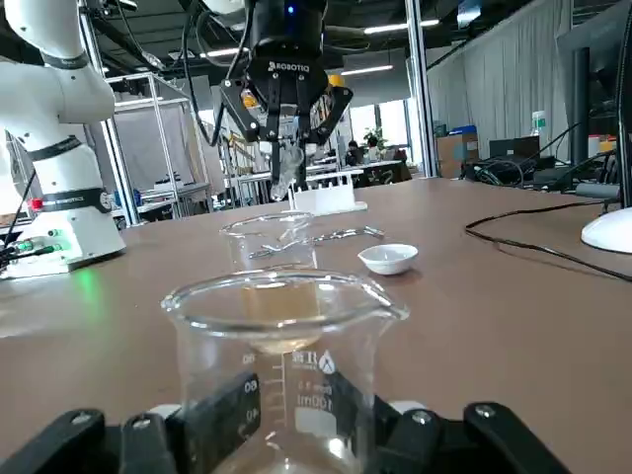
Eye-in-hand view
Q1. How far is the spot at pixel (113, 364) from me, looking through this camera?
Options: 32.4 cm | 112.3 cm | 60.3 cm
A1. 32.4 cm

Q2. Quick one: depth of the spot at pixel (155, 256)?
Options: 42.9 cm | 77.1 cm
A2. 77.1 cm

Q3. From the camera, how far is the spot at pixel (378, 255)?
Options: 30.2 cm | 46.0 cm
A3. 46.0 cm

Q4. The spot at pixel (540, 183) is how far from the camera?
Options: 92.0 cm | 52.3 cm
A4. 92.0 cm

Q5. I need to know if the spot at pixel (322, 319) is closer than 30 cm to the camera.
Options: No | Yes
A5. Yes

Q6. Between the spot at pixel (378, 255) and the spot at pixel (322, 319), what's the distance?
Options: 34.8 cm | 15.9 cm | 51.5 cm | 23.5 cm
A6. 34.8 cm

